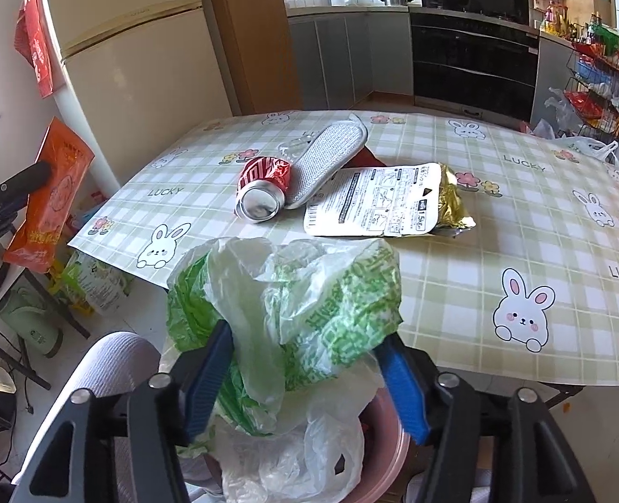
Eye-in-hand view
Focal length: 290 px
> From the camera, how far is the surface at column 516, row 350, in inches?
The camera is 8.2 in from the surface at column 516, row 350.
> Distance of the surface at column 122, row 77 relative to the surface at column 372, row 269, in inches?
32.2 in or so.
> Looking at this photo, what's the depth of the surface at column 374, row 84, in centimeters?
Somewhere near 193.4 cm.
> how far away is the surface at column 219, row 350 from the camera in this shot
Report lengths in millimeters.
About 95 mm from the camera.
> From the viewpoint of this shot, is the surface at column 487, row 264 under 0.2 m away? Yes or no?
No
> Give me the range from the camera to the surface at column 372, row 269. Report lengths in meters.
The surface at column 372, row 269 sits about 0.103 m away.
